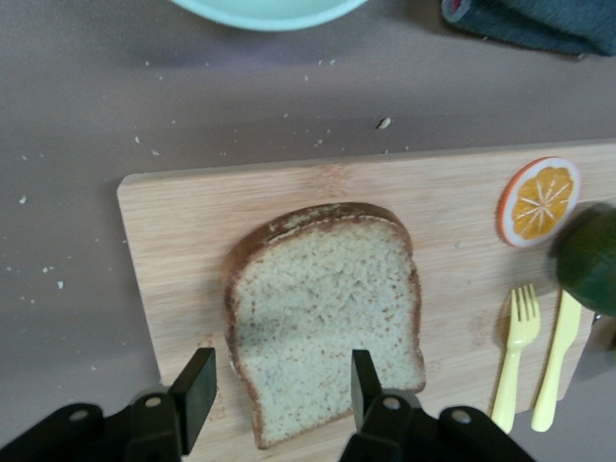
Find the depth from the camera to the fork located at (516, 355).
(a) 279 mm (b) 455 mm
(a) 279 mm
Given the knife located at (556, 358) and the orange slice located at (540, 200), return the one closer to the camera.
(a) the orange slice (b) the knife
(a) the orange slice
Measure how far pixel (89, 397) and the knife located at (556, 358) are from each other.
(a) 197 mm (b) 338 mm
(b) 338 mm
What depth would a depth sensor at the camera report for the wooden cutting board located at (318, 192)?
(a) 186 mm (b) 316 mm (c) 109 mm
(a) 186 mm
